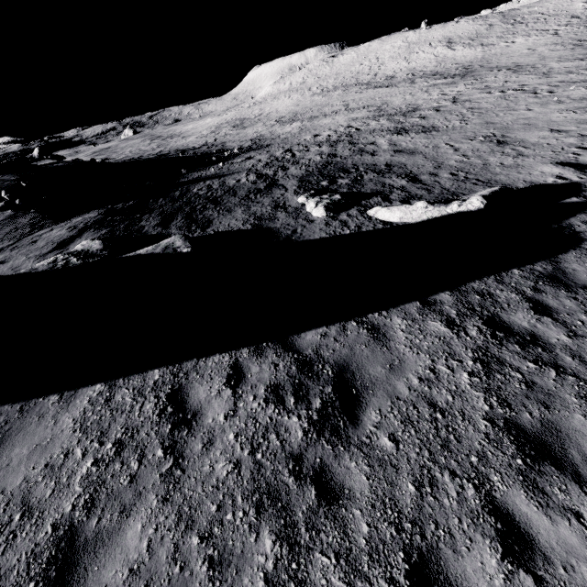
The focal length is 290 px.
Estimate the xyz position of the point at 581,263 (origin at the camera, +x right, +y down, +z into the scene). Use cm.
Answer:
(629, -65, 642)

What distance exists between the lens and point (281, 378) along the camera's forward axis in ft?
16.7

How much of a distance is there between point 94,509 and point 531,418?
5926 millimetres

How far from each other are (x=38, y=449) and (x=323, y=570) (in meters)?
4.59

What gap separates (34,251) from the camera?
445 inches

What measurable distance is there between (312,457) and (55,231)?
14.9 m

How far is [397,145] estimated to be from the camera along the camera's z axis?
17672mm

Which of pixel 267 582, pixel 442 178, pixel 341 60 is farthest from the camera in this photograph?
pixel 341 60

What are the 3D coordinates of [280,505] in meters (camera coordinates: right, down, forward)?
(-0.16, 2.59, 3.58)

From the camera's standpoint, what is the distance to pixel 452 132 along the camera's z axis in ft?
57.9

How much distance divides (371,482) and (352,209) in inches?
354

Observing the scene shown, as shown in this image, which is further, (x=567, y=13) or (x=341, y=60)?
(x=341, y=60)

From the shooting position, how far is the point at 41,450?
4.57m

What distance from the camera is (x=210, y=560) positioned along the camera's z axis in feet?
10.7

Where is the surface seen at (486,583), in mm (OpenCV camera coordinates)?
(1867, 2807, 2838)

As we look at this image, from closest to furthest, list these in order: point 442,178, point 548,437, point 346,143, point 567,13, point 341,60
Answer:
point 548,437, point 442,178, point 346,143, point 567,13, point 341,60

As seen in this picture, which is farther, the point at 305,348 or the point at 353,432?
the point at 305,348

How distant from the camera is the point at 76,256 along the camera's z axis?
10.0 meters

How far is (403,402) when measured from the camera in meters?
4.43

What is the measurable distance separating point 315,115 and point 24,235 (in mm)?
34905

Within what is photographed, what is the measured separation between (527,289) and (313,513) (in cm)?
587

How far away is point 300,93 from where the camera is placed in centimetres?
5862

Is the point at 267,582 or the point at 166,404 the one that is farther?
the point at 166,404
